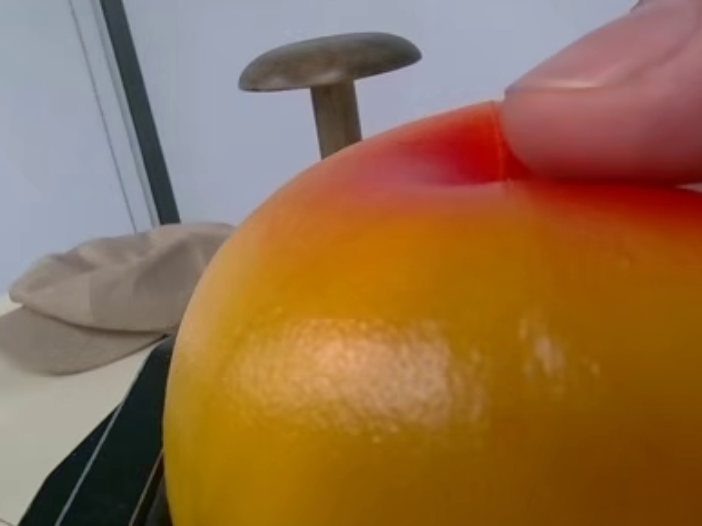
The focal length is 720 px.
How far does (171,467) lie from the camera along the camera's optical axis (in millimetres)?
61

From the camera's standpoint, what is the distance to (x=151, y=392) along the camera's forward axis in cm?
7.3

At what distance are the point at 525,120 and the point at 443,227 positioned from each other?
1.3 cm

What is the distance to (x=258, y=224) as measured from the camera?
66 millimetres

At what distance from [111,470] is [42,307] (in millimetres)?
562

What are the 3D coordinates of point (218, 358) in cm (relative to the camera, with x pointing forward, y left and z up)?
(5.9, 1.1, -0.8)

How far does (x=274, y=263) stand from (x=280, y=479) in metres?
0.018

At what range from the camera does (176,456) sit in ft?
0.199

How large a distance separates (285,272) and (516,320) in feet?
0.063

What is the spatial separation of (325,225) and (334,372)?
14mm

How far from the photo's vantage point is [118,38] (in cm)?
97.1

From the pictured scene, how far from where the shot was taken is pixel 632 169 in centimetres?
5.8

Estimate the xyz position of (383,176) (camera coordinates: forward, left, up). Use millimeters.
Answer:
(65, -3, 8)

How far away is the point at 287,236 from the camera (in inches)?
2.43

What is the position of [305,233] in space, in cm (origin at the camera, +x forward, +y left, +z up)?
(6.1, 0.4, 0.2)

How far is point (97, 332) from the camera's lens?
0.555m

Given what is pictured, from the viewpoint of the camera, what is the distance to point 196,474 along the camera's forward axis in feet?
0.189
